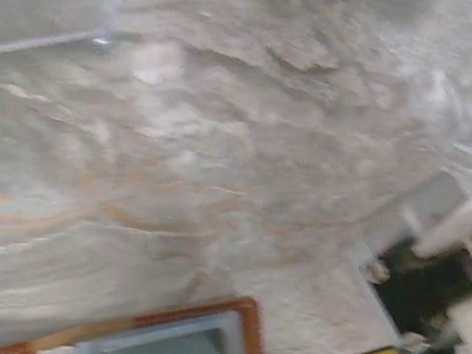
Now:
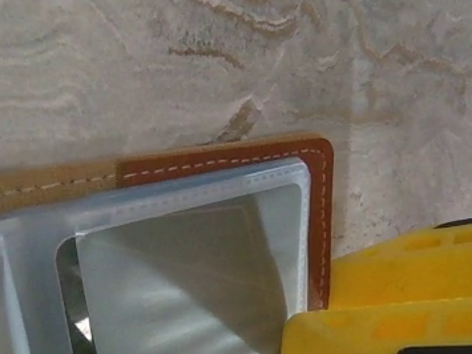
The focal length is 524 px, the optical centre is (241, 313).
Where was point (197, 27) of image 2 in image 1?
[165, 247]
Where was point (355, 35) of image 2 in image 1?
[261, 225]
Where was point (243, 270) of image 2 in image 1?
[204, 352]
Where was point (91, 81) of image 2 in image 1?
[119, 279]
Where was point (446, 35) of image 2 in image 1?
[333, 206]
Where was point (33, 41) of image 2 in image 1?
[95, 270]
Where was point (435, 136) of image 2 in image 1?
[344, 260]
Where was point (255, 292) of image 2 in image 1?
out of view
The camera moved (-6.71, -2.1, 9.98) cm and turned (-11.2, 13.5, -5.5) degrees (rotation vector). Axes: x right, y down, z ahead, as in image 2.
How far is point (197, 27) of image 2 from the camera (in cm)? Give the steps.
In image 1: (165, 247)
Lens distortion: small
Without the rotation = (165, 247) rotated by (11.2, -13.5, 5.5) degrees = (37, 116)
Parallax in x = 37 - 197 = -160 px
Pixels from centre = 37 - 241 = -204 px
Depth = (focal length × move right - pixels from centre × move ahead) / parallax = (524 × (-6.71) - (-204) × 9.98) / (-160) = (-3516.04 - (-2035.92)) / (-160) = -1480.12 / (-160) = 9.3 cm
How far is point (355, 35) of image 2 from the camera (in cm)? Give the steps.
In image 1: (261, 225)
Lens distortion: small
Without the rotation = (261, 225) rotated by (11.2, -13.5, 5.5) degrees = (148, 108)
Parallax in x = 148 - 355 = -207 px
Pixels from centre = 148 - 241 = -93 px
Depth = (focal length × move right - pixels from centre × move ahead) / parallax = (524 × (-6.71) - (-93) × 9.98) / (-207) = (-3516.04 - (-928.14)) / (-207) = -2587.9 / (-207) = 12.5 cm
